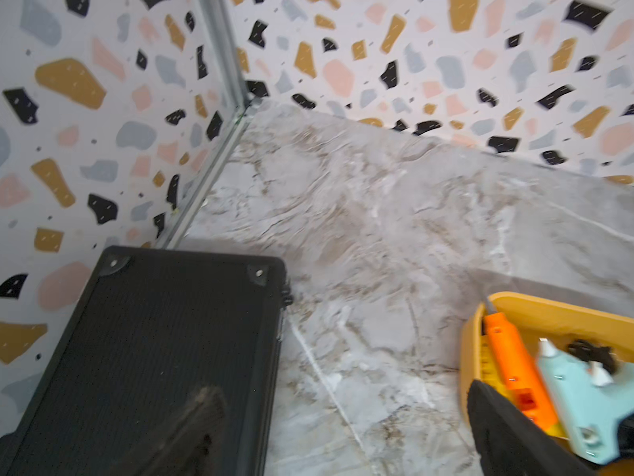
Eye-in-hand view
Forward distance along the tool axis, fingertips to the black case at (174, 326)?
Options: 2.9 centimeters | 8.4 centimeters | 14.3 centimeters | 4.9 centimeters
14.3 centimeters
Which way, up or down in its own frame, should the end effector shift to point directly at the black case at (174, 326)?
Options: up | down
down
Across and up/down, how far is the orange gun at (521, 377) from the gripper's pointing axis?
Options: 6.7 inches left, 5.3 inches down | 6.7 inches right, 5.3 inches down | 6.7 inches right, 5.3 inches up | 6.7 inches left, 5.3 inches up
6.7 inches right, 5.3 inches down
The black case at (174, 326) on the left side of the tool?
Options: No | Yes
Yes
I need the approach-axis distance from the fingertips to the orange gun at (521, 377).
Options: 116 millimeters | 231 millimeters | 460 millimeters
116 millimeters
